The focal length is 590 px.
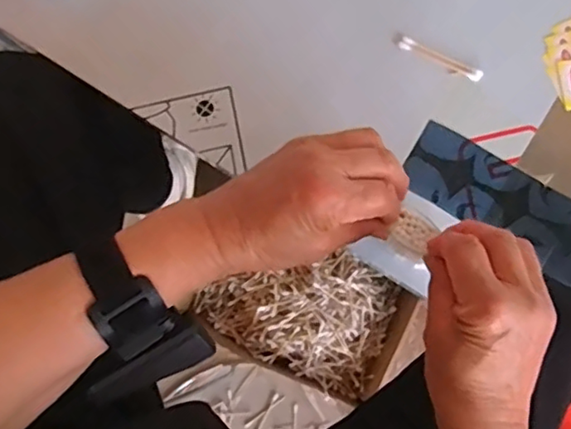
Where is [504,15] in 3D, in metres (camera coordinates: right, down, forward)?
(0.181, -0.165, 0.468)

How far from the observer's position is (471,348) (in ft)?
0.991

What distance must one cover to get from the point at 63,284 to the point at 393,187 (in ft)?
0.613

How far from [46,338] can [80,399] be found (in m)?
0.054

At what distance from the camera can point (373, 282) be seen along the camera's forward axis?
0.839 metres

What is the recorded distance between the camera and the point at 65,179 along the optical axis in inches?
23.03

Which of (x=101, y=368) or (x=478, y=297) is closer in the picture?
(x=478, y=297)

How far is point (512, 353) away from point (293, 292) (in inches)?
21.72

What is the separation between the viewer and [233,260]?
34.8 cm

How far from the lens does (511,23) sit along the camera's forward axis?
46.5cm

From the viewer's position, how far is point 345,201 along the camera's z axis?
0.325m

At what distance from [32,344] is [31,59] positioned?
29.1cm

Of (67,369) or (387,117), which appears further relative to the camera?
(387,117)

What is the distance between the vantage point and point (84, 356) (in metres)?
0.332

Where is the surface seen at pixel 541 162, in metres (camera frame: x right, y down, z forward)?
(0.202, -0.041, 0.444)

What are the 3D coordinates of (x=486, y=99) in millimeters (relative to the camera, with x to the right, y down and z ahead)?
(162, -92, 459)

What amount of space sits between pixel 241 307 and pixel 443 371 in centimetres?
59.3

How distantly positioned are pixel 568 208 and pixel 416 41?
7.17 inches

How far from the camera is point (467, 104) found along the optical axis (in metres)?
0.460

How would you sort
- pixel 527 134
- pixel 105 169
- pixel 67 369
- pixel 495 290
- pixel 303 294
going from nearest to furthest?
pixel 495 290, pixel 67 369, pixel 527 134, pixel 105 169, pixel 303 294

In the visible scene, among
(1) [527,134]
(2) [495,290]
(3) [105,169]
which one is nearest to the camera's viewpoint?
(2) [495,290]

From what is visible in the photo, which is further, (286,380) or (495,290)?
(286,380)

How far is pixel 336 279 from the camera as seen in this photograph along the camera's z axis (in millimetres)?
833
